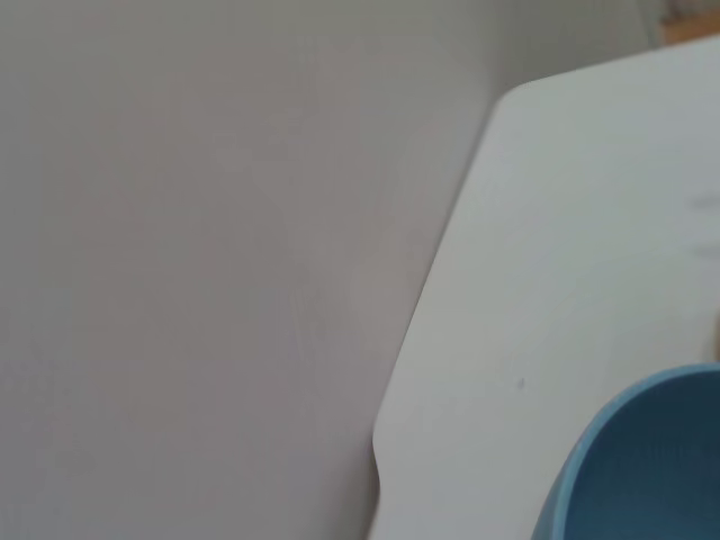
- depth of the spot at (236, 295)
[a] 16.2cm
[b] 24.6cm
[c] 37.3cm
- [c]
- depth of the spot at (597, 257)
[a] 46.8cm
[b] 19.5cm
[c] 30.2cm
- [a]
- depth of the spot at (597, 72)
[a] 62.8cm
[b] 42.3cm
- [a]
- depth of the spot at (297, 97)
[a] 194.5cm
[b] 90.4cm
[c] 19.5cm
[d] 42.0cm
- [d]
- depth of the spot at (659, 309)
[a] 28.6cm
[b] 19.7cm
[c] 41.4cm
- [c]
- depth of the spot at (251, 362)
[a] 8.6cm
[b] 37.9cm
[c] 79.5cm
[d] 18.1cm
- [b]
